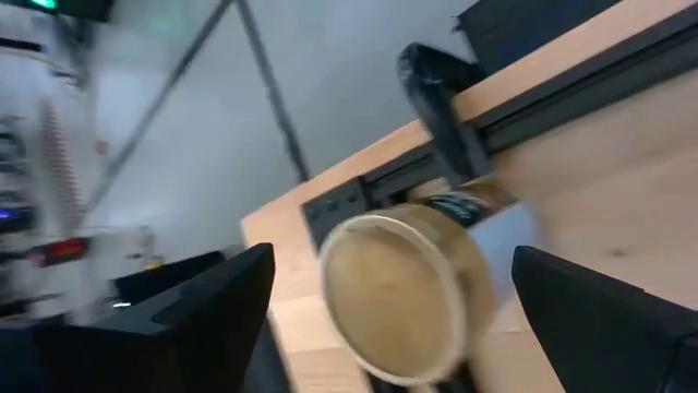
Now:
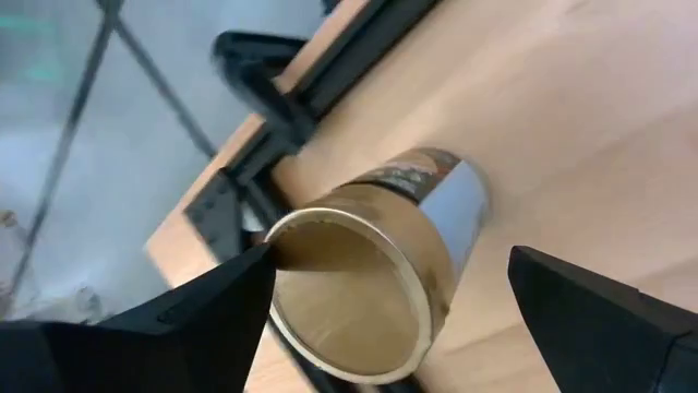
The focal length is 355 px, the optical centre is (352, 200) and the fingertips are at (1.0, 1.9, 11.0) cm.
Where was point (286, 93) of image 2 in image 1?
[465, 120]
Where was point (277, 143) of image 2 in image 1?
[434, 167]
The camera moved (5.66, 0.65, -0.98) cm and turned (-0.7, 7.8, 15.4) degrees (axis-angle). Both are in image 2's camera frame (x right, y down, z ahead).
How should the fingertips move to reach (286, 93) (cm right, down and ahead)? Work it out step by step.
In image 1: (465, 120)
Lens distortion: small
Without the rotation = (465, 120) rotated by (0.7, -7.8, -15.4) degrees = (390, 98)
Parallax in x = 390 - 286 = 104 px
Pixels from centre = 390 - 352 = 38 px
Depth = (focal length * move right - pixels from centre * move ahead) / parallax = (355 * 5.66 - 38 * (-0.98)) / 104 = (2009.3 - (-37.24)) / 104 = 2046.54 / 104 = 19.7 cm
Right of the camera = (x - centre x) * depth / focal length = (286 - 352) * 19.7 / 355 = -3.7 cm
Down from the camera = (y - centre y) * depth / focal length = (93 - 200) * 19.7 / 355 = -5.9 cm
From the fingertips = (right, down, depth) - fingertips = (-3.7, -5.9, 19.7) - (1.0, 1.9, 11.0) = (-4.7, -7.8, 8.7) cm
Between the fingers? no
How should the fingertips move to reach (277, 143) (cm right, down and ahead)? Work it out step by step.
In image 1: (434, 167)
Lens distortion: small
Without the rotation = (434, 167) rotated by (0.7, -7.8, -15.4) degrees = (373, 150)
Parallax in x = 373 - 277 = 96 px
Pixels from centre = 373 - 352 = 21 px
Depth = (focal length * move right - pixels from centre * move ahead) / parallax = (355 * 5.66 - 21 * (-0.98)) / 96 = (2009.3 - (-20.58)) / 96 = 2029.88 / 96 = 21.1 cm
Right of the camera = (x - centre x) * depth / focal length = (277 - 352) * 21.1 / 355 = -4.5 cm
Down from the camera = (y - centre y) * depth / focal length = (143 - 200) * 21.1 / 355 = -3.4 cm
From the fingertips = (right, down, depth) - fingertips = (-4.5, -3.4, 21.1) - (1.0, 1.9, 11.0) = (-5.5, -5.3, 10.1) cm
Between the fingers? no
